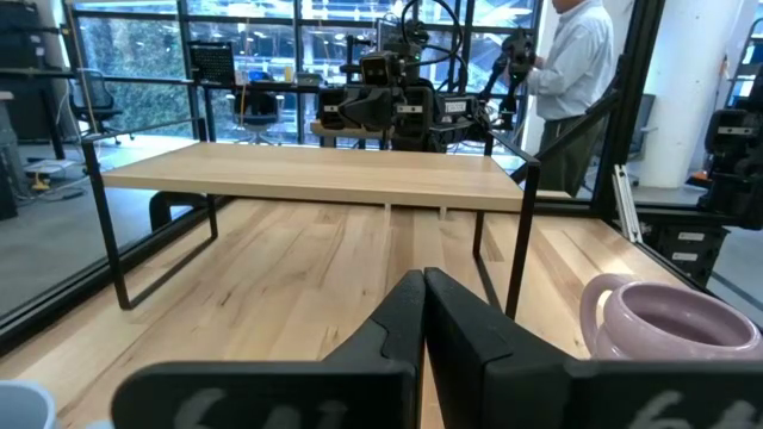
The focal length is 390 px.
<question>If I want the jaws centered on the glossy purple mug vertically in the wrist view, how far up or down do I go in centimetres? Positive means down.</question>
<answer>+8.8</answer>
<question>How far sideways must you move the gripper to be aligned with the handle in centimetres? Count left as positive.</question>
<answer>-17.6</answer>
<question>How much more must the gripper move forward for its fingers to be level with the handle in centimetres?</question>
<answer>19.3</answer>
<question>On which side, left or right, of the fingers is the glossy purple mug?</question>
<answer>right</answer>
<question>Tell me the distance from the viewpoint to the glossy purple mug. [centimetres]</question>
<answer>23.0</answer>
